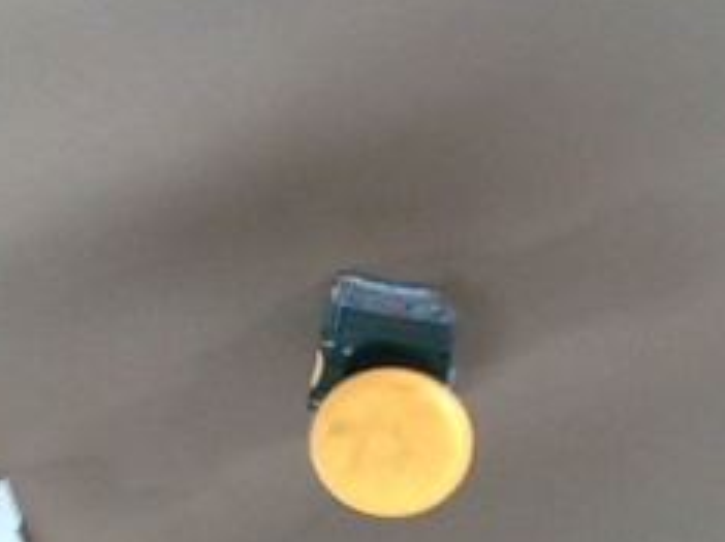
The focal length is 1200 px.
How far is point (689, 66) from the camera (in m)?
0.343
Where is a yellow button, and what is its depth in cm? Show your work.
Location: (391, 432)
Edge pixels: (311, 442), (472, 442)
Span in the image = 472 - 311 = 161 px
Physical span ≈ 3.9 cm
Depth = focal length × physical span / span in the image = 1200 × 3.9 / 161 = 29.1 cm
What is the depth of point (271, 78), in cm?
34.9
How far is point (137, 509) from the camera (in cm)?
39.0
